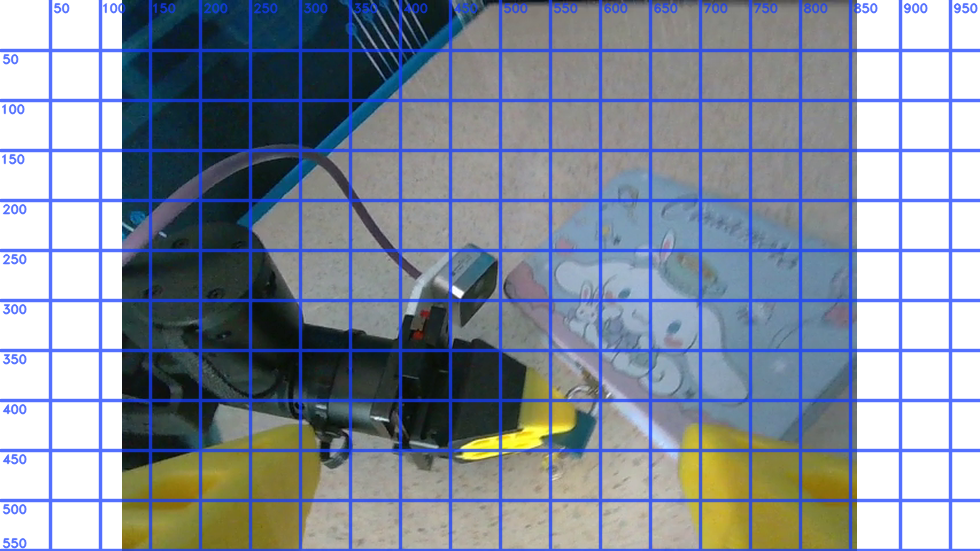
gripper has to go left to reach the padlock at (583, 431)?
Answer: no
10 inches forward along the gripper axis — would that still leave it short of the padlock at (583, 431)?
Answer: no
